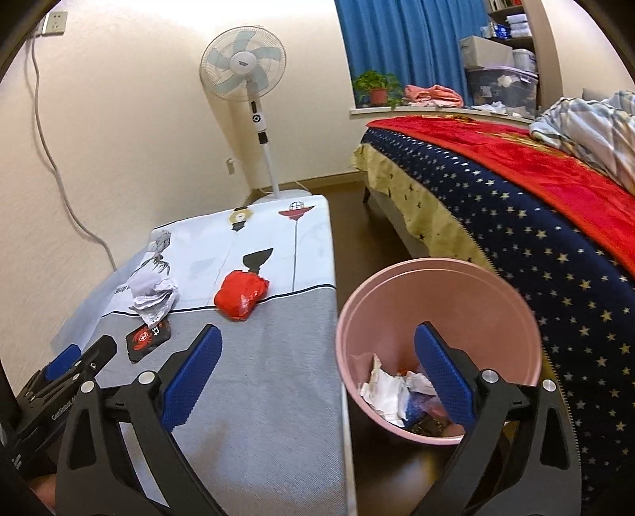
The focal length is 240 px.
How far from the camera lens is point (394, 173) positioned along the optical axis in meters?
0.66

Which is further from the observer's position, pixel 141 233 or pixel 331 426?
pixel 141 233

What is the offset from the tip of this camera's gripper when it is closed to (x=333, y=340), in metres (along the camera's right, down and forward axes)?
(0.016, 0.046, 0.116)

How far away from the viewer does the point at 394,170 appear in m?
0.65

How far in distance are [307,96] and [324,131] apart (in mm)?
255

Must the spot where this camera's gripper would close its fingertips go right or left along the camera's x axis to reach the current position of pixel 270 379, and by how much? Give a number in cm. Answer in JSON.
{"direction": "left", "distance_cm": 4.7}

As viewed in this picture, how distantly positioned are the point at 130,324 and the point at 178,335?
127mm

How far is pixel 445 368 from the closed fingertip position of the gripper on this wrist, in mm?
71

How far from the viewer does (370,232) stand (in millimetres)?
1103

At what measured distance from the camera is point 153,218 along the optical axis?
0.58m

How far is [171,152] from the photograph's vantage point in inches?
26.69

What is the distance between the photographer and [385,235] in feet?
3.48

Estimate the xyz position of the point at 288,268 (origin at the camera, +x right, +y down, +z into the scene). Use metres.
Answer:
(-0.043, 0.011, 0.361)

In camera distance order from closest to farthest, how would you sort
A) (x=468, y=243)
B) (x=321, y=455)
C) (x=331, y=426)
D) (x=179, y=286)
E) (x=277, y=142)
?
1. (x=321, y=455)
2. (x=331, y=426)
3. (x=468, y=243)
4. (x=179, y=286)
5. (x=277, y=142)

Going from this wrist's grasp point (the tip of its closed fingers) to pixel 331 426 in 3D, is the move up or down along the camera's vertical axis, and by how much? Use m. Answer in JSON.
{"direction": "down", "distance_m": 0.099}

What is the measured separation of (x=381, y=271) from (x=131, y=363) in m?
0.38

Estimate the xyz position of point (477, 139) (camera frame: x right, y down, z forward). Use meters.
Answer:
(0.345, -0.262, 0.392)

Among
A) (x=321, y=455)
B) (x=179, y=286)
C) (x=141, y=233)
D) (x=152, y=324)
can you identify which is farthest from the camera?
(x=141, y=233)

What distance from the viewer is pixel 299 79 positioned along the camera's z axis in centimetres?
117.2

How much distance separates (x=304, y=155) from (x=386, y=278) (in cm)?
134.9

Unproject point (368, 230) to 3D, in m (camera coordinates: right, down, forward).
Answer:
(0.242, -0.145, 1.119)

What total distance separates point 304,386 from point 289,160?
1491mm

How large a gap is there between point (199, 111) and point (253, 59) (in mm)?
359

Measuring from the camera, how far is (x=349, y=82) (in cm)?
120.6

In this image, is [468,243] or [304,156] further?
[304,156]

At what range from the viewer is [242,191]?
1.41 meters

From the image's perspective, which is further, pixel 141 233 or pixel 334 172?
pixel 334 172
